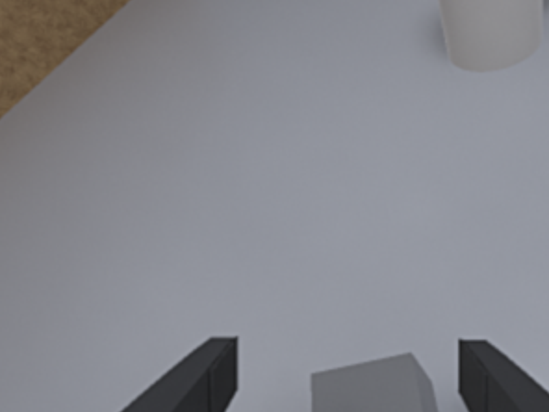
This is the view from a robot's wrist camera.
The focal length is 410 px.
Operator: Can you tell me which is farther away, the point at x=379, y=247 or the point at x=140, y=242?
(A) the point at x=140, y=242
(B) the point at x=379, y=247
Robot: (A) the point at x=140, y=242
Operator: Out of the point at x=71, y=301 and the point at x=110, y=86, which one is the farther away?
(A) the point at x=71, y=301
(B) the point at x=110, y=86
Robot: (B) the point at x=110, y=86
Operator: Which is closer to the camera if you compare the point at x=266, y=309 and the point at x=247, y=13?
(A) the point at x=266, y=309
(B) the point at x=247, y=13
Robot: (A) the point at x=266, y=309
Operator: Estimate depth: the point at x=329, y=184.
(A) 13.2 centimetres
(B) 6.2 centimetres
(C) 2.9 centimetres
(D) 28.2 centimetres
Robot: (D) 28.2 centimetres
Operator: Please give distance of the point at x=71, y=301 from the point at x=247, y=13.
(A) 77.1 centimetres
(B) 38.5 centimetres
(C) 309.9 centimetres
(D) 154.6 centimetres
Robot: (B) 38.5 centimetres
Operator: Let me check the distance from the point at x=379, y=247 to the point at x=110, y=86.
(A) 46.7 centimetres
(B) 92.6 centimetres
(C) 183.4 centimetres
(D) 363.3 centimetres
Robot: (A) 46.7 centimetres
